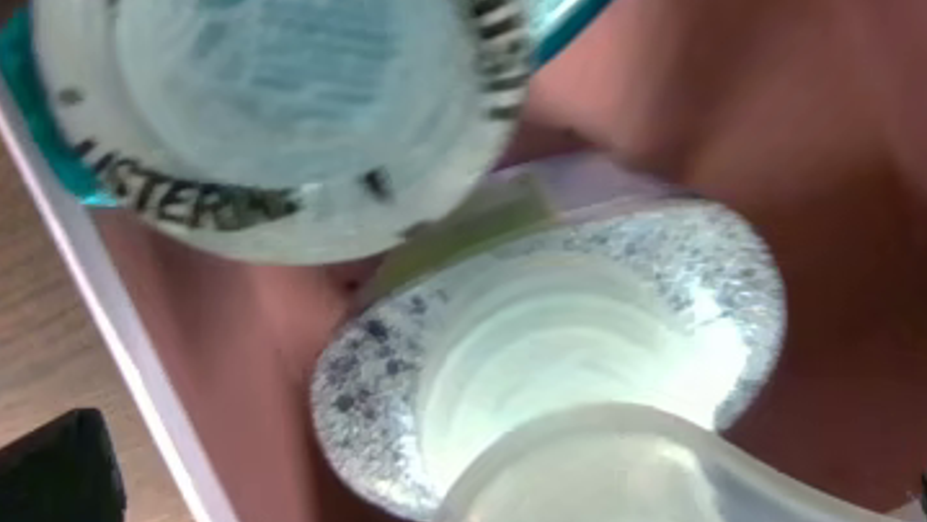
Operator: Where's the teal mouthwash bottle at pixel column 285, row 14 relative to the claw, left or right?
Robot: left
